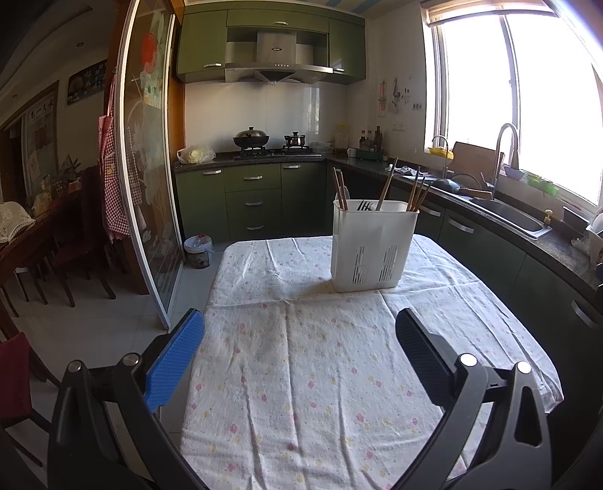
[request] how far the point at (343,359) from the point at (281,117)
(in feet) Answer in JSON.
[reply] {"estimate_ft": 7.8}
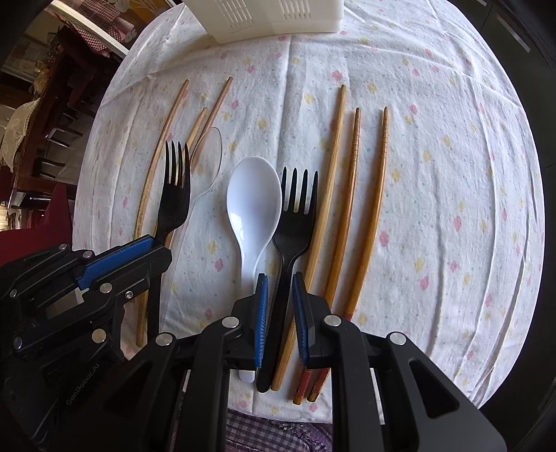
[request] how far the point at (297,99) from the point at (309,211)
(in feet) Answer in JSON.
[reply] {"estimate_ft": 0.3}
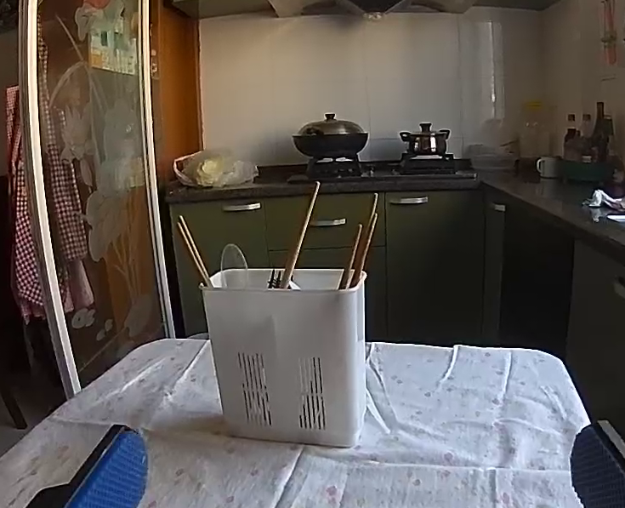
[request] how far the point at (343,380) from the point at (497,52)
(in feet) Answer in JSON.
[reply] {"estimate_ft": 7.8}
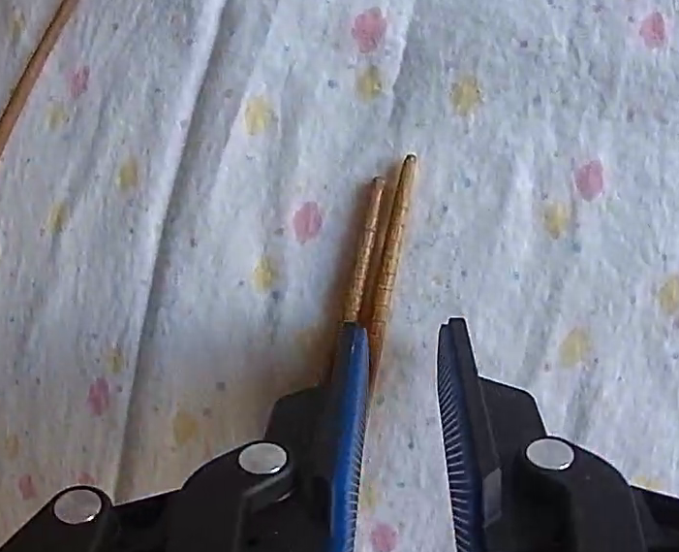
[request] how far the point at (15,117) from the point at (390,508)
(in feet) Answer in JSON.
[reply] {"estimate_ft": 0.5}
